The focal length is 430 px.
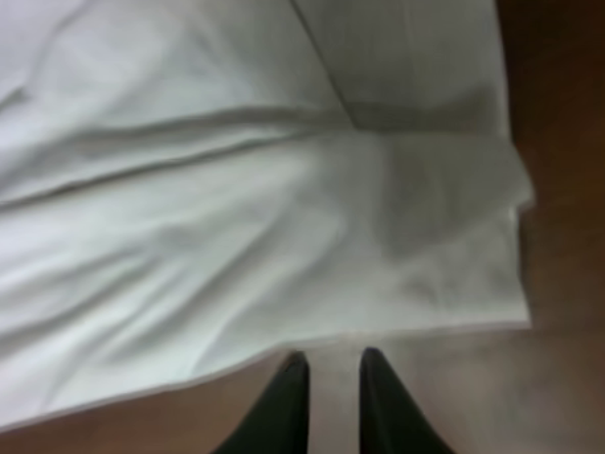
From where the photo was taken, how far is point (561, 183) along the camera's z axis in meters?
0.128

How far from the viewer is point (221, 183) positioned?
0.145 meters

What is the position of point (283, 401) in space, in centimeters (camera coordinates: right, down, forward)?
(-0.3, 2.8, 7.0)

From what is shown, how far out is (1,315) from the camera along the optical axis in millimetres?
179

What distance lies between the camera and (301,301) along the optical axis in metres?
0.159

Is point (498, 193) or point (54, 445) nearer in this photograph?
point (498, 193)

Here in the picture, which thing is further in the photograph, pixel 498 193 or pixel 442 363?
pixel 442 363

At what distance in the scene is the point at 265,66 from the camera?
0.129 metres

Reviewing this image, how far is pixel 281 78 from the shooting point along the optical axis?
0.129 m

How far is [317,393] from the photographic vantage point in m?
0.178

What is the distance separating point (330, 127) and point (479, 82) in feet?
0.150

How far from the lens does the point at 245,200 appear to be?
14.7 centimetres

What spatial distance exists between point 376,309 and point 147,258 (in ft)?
0.279

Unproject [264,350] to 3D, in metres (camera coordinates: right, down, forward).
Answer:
(-0.015, 0.049, 0.171)

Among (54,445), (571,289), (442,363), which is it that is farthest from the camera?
(54,445)

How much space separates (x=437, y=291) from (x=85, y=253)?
0.422 ft

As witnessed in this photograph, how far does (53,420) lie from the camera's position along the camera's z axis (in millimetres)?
211

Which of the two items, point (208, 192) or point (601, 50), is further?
point (208, 192)

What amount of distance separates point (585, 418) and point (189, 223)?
169 millimetres

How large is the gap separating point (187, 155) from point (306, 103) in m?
0.043

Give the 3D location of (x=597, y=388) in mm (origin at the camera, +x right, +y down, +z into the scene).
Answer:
(112, 61, 154)

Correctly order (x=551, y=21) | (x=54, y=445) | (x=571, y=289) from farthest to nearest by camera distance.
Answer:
(x=54, y=445) → (x=571, y=289) → (x=551, y=21)

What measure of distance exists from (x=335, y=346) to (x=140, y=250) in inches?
3.19
